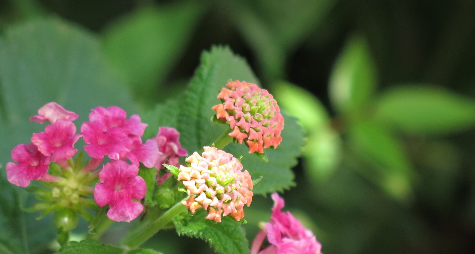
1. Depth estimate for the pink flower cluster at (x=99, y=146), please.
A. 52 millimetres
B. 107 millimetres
B.
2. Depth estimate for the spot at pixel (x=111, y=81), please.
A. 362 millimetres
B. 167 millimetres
B.
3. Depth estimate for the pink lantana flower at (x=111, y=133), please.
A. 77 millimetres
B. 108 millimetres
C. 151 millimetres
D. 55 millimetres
B.
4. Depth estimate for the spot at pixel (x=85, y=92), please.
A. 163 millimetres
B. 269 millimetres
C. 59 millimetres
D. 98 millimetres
A.
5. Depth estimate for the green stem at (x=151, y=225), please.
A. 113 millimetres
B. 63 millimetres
A.
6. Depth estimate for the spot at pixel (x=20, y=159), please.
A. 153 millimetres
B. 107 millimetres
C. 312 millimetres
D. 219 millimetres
B.
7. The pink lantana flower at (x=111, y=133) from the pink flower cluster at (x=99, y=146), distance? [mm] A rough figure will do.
3 millimetres
